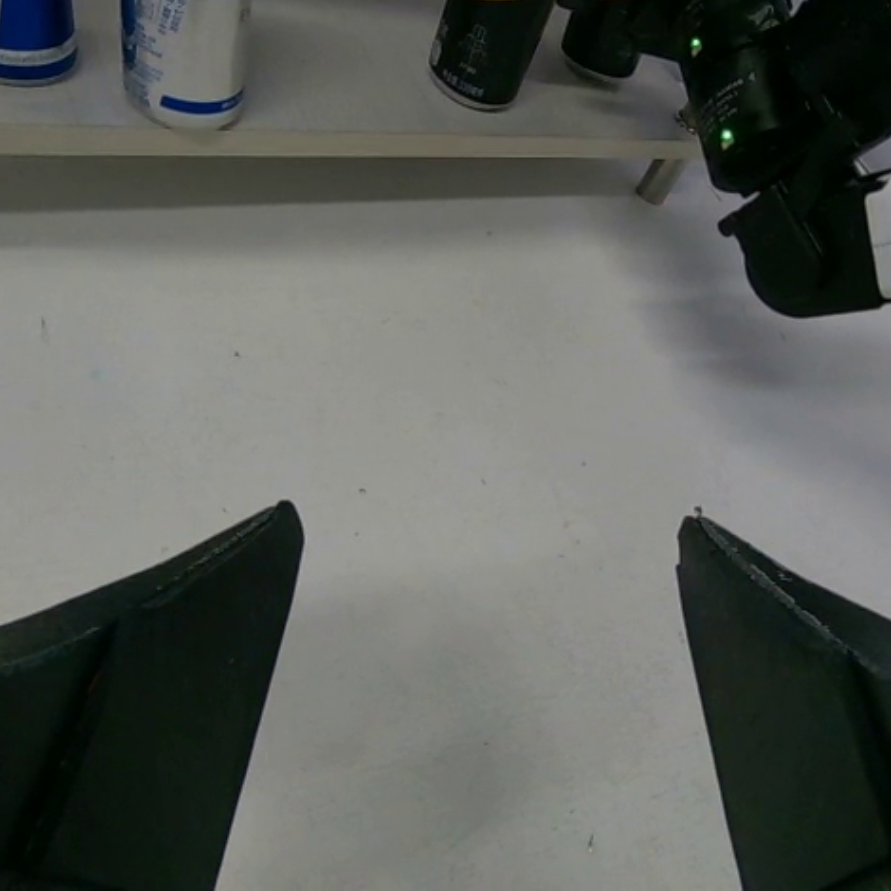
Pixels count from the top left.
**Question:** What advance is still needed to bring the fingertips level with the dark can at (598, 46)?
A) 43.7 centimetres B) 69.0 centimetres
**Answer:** A

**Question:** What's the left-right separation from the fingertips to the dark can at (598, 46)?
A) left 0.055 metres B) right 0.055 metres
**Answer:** B

